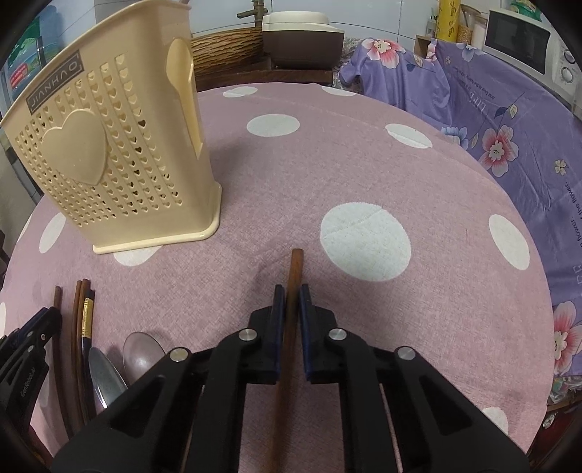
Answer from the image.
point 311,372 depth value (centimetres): 6
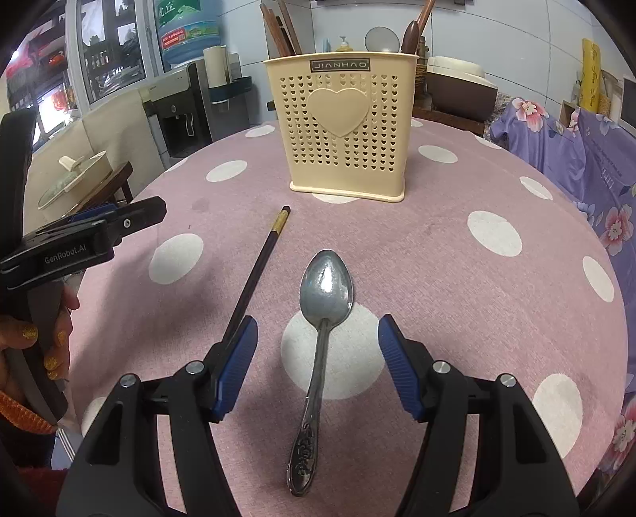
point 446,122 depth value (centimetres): 59
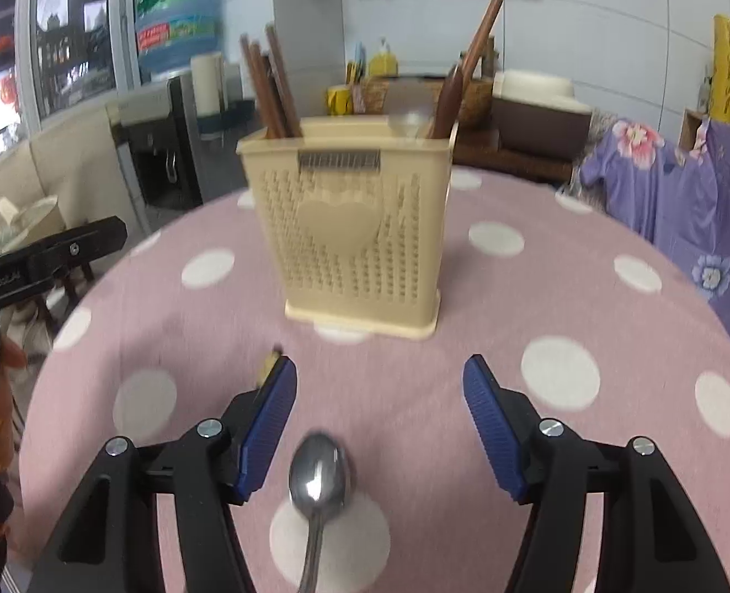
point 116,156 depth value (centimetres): 84
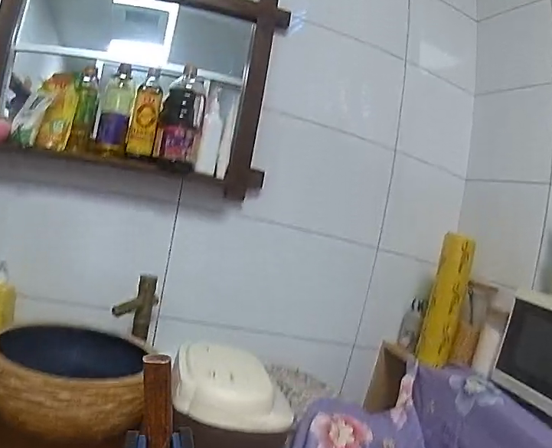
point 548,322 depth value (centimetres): 96
